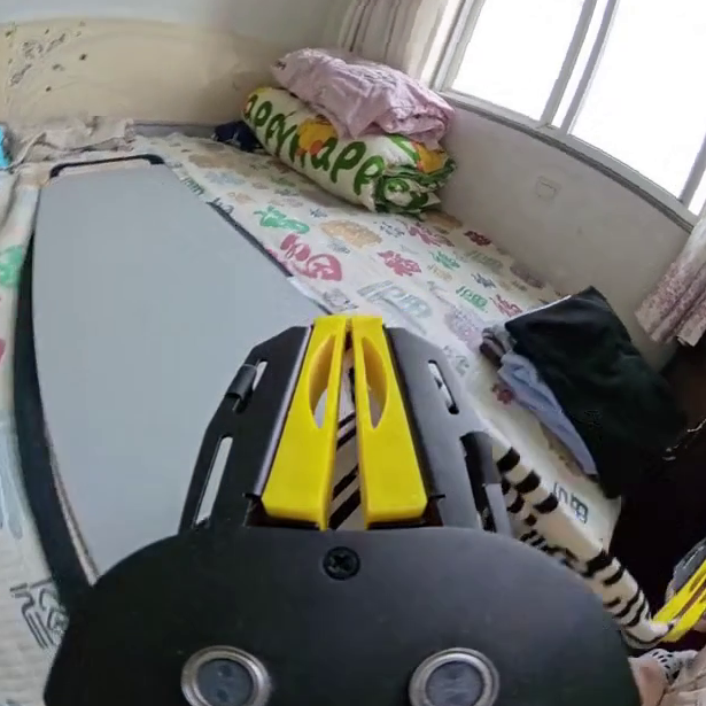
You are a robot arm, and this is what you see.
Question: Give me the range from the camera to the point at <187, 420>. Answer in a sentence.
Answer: Looking through the camera, the point at <187, 420> is about 42.8 centimetres away.

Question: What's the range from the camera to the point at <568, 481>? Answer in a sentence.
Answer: In this image, the depth of the point at <568, 481> is roughly 58.3 centimetres.

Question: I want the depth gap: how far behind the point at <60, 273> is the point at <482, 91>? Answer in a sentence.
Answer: The front-to-back separation from the point at <60, 273> back to the point at <482, 91> is 109.6 centimetres.

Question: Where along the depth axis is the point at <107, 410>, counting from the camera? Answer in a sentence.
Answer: Looking through the camera, the point at <107, 410> is about 38.5 centimetres away.

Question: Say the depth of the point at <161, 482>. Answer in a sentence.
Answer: Relative to the camera, the point at <161, 482> sits at a depth of 35.3 centimetres.

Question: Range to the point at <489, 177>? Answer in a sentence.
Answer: From the lens, the point at <489, 177> is about 154.7 centimetres away.

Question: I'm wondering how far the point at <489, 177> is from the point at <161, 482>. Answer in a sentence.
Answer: Measured point to point, the point at <161, 482> and the point at <489, 177> are 194.4 centimetres apart.

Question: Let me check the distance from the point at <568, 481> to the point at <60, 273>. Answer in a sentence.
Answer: The 3D distance between the point at <568, 481> and the point at <60, 273> comes to 119.4 centimetres.

